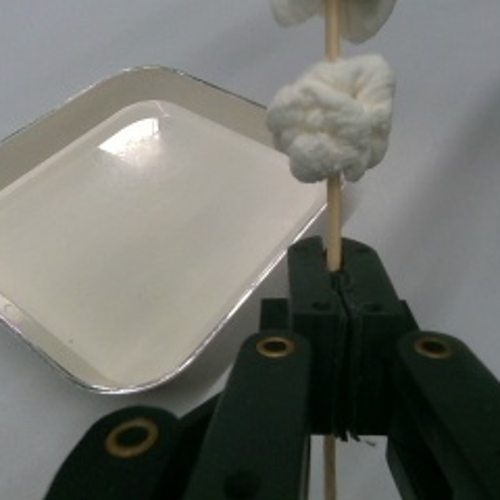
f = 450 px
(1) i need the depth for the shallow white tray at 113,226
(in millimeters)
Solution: 202mm.
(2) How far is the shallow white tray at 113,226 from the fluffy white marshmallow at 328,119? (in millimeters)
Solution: 143mm.
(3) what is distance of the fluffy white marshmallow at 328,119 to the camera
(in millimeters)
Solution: 87mm.
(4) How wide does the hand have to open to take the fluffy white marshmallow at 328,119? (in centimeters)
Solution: 2.4cm.
